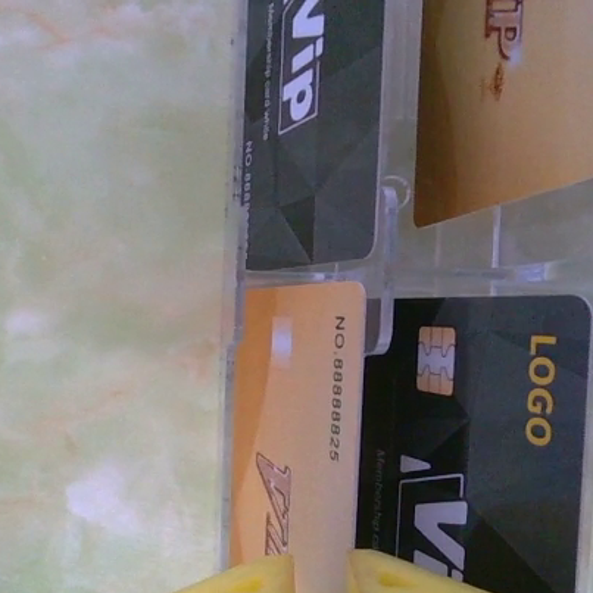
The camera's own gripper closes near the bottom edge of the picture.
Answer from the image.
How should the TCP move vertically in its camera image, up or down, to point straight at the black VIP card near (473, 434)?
Up
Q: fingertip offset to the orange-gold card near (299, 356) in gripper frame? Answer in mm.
Left 3mm, up 29mm, forward 24mm
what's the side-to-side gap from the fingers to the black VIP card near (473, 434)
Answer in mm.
Right 24mm
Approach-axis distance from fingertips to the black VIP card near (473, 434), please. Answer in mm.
6mm
